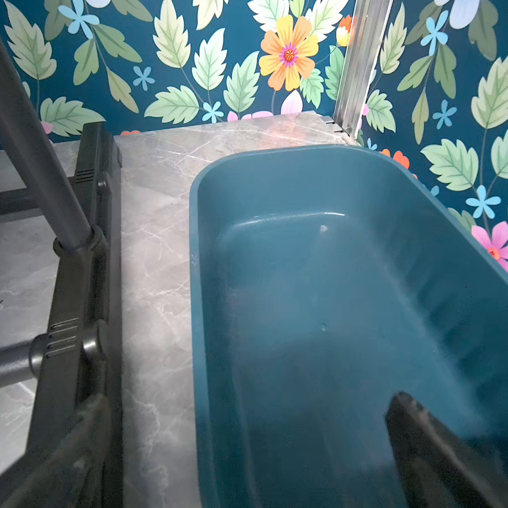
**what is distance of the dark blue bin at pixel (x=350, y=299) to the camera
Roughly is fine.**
214mm

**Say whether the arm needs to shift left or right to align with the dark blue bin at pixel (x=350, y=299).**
right

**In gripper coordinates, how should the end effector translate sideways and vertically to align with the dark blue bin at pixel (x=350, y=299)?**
81mm to the right, then 40mm down

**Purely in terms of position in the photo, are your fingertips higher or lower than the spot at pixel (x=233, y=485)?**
higher

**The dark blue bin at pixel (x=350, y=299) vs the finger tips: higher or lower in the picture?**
higher

